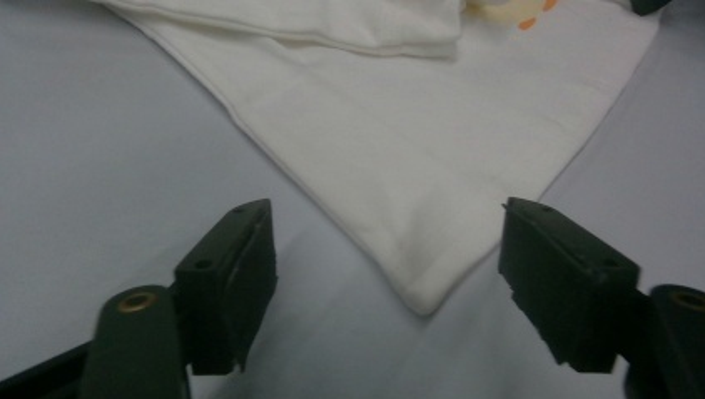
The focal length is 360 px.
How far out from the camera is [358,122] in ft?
0.490

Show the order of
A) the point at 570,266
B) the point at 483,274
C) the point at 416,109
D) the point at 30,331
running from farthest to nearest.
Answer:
the point at 416,109, the point at 483,274, the point at 30,331, the point at 570,266

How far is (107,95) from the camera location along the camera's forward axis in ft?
0.460

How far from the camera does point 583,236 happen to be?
7.6cm

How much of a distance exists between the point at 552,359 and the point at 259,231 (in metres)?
0.098

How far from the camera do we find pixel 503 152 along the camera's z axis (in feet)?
0.503

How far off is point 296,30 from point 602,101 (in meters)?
0.161

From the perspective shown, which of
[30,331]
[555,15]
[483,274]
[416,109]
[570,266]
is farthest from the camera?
[555,15]

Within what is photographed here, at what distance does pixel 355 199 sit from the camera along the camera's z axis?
128mm

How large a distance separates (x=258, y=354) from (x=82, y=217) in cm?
7.1

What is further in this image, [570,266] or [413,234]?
[413,234]

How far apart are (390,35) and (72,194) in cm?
14.6

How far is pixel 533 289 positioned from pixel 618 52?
210mm

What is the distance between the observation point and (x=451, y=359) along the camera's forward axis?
108 millimetres

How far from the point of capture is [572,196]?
0.150 metres

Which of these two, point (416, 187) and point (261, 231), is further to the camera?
point (416, 187)

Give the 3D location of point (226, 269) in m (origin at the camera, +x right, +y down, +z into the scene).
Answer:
(-0.023, 0.013, 0.066)

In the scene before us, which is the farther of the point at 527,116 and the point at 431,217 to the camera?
the point at 527,116

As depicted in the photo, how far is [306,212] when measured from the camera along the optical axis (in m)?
0.126

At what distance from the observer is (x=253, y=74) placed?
0.505 feet

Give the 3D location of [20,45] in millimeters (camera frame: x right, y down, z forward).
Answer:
(-134, -62, 147)

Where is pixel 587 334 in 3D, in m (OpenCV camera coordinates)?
(0.044, 0.025, 0.067)

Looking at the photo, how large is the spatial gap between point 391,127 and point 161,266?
99mm
